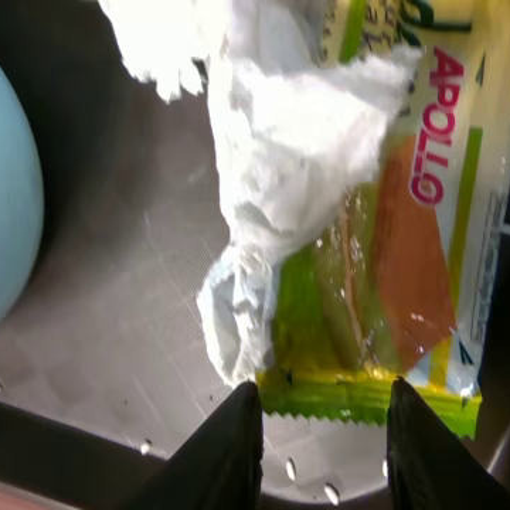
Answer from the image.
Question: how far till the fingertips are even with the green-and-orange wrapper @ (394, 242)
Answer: Roughly 0.7 in ahead of the tips.

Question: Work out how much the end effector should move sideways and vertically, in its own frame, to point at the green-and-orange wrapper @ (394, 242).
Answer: It's 0.6 in to the right and 1.3 in up in the gripper's frame.

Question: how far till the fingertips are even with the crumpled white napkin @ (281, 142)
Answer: Roughly 0.6 in ahead of the tips.

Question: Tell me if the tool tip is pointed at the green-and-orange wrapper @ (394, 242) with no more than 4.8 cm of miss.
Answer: yes

